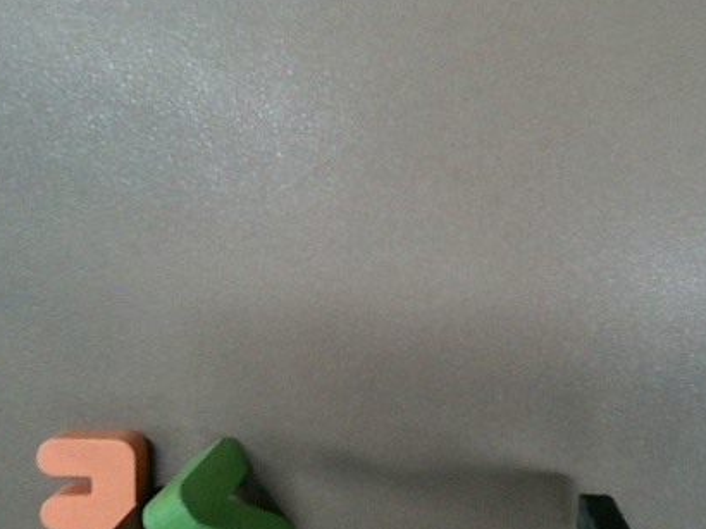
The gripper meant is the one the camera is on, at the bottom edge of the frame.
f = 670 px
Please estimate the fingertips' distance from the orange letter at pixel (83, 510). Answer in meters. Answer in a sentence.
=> Measured at the fingertips, my distance to the orange letter at pixel (83, 510) is 0.068 meters.
